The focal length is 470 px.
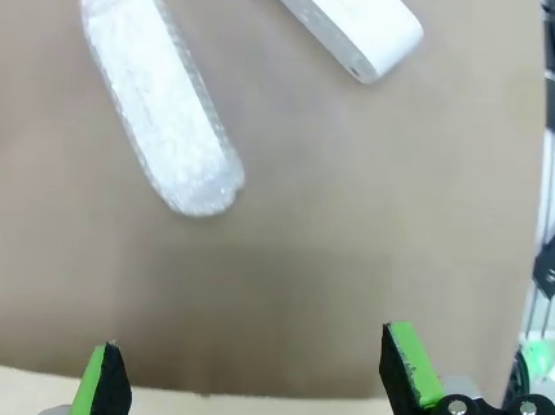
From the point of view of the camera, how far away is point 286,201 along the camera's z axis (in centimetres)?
37.0

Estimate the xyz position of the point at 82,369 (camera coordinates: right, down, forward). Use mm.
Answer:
(-172, 146, 376)

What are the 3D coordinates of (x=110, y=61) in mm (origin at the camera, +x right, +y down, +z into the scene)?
(-103, -93, 272)

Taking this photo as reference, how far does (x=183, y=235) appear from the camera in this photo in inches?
14.44

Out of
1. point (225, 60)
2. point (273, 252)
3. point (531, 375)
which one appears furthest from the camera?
point (531, 375)

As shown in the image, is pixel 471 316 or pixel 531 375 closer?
pixel 471 316

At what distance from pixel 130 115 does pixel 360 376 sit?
0.960 ft

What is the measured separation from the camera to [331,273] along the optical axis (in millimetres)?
381

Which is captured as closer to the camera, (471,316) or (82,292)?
(82,292)

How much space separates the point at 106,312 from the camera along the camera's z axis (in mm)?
370

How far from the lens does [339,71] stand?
360 millimetres

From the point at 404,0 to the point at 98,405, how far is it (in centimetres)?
36.7

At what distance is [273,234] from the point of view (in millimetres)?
373

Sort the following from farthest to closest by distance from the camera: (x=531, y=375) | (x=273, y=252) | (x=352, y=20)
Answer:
(x=531, y=375) > (x=273, y=252) > (x=352, y=20)

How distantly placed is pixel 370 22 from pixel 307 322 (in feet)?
0.790

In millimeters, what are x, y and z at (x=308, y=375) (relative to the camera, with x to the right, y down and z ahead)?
(29, 147, 393)

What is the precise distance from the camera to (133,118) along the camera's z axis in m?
0.280

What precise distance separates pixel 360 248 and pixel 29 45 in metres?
0.324

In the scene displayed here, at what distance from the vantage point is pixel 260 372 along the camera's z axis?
0.389m

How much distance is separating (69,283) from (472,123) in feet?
1.213

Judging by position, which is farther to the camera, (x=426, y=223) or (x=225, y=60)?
(x=426, y=223)

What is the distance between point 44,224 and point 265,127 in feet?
0.656

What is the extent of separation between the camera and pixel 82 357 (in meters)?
0.374
